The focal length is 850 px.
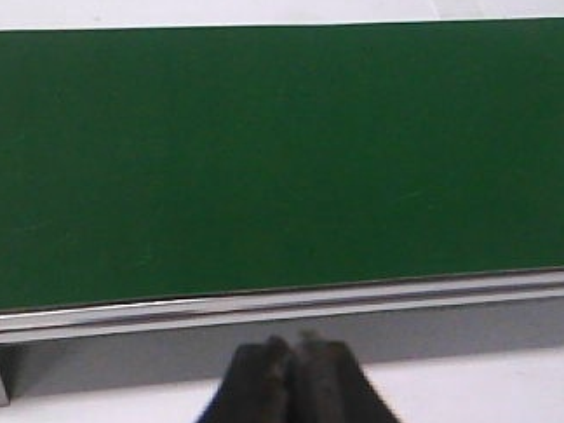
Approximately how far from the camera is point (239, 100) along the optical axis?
0.39 meters

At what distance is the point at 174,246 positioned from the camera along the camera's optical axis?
0.34m

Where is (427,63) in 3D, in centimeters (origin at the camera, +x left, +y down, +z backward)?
(-7.0, -7.2, -41.2)

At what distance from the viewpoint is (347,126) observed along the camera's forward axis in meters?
0.38

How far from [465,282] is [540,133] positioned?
0.09 meters

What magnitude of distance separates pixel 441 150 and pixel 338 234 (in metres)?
0.07

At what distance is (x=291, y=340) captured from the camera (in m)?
0.39

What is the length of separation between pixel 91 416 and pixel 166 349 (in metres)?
0.04

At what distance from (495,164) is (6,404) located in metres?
0.23

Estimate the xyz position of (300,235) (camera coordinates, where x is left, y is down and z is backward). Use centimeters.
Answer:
(-0.7, 1.0, -34.4)

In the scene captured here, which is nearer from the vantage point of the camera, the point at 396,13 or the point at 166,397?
the point at 166,397

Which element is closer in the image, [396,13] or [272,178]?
[272,178]

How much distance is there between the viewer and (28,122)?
36.5cm

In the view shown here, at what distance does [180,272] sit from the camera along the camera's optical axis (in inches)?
12.91

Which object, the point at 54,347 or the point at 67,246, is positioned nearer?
the point at 67,246

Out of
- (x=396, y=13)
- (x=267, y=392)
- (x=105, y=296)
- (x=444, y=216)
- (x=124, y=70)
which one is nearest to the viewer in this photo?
(x=267, y=392)

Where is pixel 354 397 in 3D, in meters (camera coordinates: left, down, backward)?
(-0.008, 0.021, -0.099)

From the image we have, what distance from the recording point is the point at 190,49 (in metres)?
0.40

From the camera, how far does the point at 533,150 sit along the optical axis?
0.39 m

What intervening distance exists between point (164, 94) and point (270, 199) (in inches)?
2.87

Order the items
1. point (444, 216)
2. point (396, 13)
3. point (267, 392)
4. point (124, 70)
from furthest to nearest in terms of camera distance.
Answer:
point (396, 13) > point (124, 70) > point (444, 216) > point (267, 392)

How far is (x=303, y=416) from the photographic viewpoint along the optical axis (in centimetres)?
10.2

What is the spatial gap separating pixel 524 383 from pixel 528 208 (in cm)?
8.6
